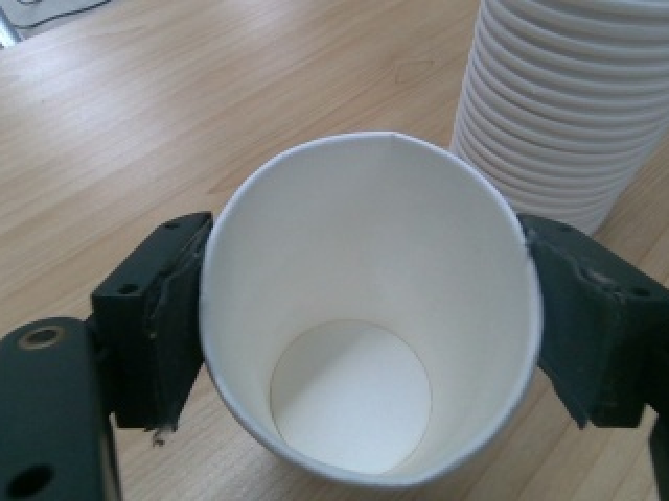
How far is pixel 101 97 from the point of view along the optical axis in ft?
0.845

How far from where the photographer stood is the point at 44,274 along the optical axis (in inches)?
7.40

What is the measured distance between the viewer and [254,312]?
11.7 centimetres

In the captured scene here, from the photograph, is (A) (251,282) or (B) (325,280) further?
(B) (325,280)

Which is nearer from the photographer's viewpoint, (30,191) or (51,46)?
(30,191)

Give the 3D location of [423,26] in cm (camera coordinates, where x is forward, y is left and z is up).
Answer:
(29.3, -5.8, 14.6)

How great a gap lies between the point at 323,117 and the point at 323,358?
14.0 centimetres

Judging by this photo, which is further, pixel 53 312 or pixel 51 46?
pixel 51 46

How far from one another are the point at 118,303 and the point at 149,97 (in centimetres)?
22.2

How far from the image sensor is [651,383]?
0.071 metres

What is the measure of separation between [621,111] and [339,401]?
0.119 metres

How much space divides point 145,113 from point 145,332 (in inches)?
8.30

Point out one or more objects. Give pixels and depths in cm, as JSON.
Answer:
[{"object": "single white paper cup", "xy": [366, 303], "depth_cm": 14.8}]

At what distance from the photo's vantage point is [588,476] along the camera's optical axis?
0.136m

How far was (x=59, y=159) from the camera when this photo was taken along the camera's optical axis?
22.8 centimetres

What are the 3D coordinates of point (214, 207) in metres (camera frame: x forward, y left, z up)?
(0.206, 0.055, 0.019)

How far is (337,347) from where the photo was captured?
0.495 feet

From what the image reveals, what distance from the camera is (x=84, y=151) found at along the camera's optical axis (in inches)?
9.11
